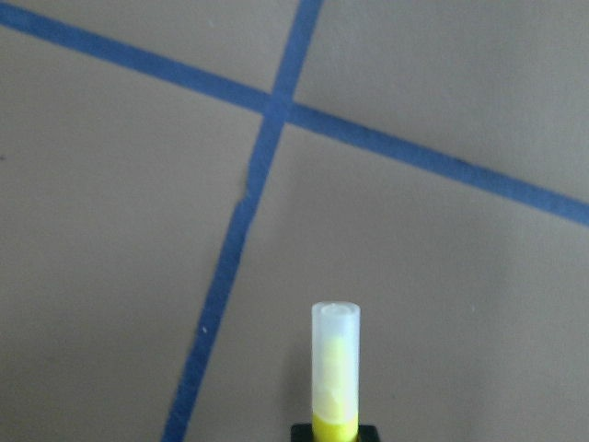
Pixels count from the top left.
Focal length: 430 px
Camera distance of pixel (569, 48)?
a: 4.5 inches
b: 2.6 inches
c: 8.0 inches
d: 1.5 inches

c

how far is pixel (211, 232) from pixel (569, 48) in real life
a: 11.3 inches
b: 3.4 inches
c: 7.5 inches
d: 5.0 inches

c

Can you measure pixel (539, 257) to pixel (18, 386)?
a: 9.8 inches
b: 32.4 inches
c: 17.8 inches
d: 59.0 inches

a

